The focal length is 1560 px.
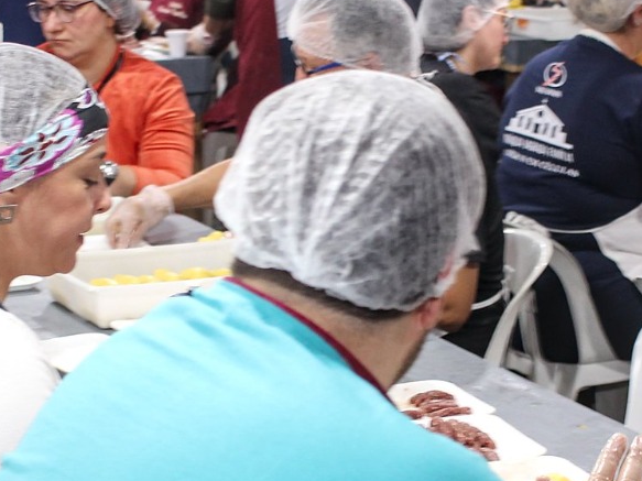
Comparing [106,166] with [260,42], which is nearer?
[106,166]

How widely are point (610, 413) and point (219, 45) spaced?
11.4ft

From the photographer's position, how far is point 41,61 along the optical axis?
2607 mm

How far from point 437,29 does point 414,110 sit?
11.3ft

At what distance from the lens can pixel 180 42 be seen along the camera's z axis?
775cm

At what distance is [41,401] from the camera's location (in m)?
2.14

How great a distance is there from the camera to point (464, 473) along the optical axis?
143 centimetres

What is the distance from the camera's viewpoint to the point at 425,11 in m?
4.99

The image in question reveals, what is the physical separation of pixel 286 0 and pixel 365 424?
5.50 metres

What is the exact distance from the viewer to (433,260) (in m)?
1.58

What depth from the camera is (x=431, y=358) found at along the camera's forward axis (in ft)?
11.0

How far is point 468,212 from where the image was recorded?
1627mm

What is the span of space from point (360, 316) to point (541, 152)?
9.94 feet

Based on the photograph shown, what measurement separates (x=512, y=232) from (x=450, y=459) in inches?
116

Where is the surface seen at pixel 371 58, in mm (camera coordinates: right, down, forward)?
(137, -491, 4256)

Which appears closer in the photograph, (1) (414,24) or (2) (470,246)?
(2) (470,246)

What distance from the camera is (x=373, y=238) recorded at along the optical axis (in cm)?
153

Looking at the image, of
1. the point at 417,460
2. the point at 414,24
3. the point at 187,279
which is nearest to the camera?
the point at 417,460

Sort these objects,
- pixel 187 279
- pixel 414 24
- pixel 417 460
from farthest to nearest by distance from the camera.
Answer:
pixel 414 24 > pixel 187 279 > pixel 417 460

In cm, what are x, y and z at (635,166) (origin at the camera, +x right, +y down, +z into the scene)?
(88, -21, 441)

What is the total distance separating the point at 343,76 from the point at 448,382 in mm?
1639

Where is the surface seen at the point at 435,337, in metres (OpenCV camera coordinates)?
(0.27, 0.23, 3.67)
